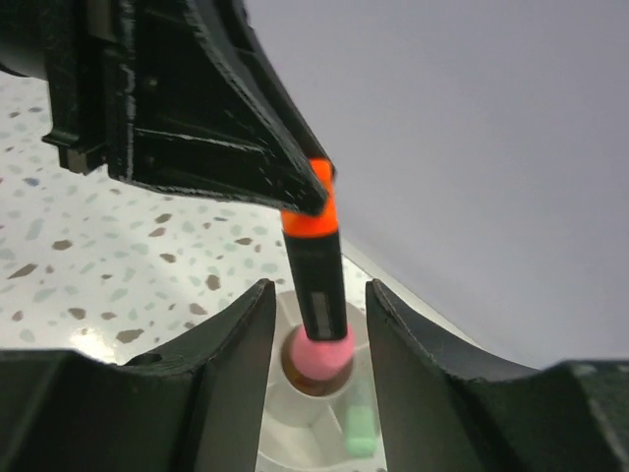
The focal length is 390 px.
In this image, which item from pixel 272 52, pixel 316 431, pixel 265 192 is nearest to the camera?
pixel 265 192

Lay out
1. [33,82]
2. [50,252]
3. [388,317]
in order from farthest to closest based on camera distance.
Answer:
1. [33,82]
2. [50,252]
3. [388,317]

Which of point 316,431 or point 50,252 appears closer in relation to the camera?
point 316,431

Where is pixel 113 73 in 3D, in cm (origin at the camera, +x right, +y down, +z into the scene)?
(-6.8, -5.5, 12.5)

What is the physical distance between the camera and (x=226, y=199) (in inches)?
6.19

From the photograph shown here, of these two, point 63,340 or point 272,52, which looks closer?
point 63,340

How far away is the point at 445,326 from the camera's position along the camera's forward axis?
0.492 m

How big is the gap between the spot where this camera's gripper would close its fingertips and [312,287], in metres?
0.049

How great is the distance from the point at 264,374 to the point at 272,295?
0.094 feet

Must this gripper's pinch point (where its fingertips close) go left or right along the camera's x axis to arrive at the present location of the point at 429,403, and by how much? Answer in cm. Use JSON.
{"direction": "right", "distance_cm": 1.9}

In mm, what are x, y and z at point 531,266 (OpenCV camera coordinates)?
(221, 26, 405)

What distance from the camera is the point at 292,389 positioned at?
280 mm

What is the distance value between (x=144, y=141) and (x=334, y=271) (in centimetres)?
10.2

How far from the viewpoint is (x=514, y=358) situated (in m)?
0.481

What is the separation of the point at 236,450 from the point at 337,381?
0.688ft

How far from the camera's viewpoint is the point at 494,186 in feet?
1.262

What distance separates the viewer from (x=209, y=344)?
8.4 cm

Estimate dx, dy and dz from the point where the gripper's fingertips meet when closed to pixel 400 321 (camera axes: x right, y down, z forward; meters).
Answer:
(0.022, 0.003, -0.049)

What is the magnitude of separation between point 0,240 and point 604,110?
1.949 feet

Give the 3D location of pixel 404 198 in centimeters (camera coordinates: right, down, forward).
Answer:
(9.8, -5.2, 46.2)

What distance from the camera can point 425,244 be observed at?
0.480m

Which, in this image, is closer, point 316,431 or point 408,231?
point 316,431

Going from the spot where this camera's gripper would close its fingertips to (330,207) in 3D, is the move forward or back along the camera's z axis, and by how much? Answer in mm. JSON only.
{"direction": "forward", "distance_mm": 25}

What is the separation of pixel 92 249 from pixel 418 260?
0.391 metres

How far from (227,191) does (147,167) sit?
3.0 centimetres

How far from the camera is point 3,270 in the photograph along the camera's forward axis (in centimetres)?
39.9

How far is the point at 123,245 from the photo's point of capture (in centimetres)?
45.1
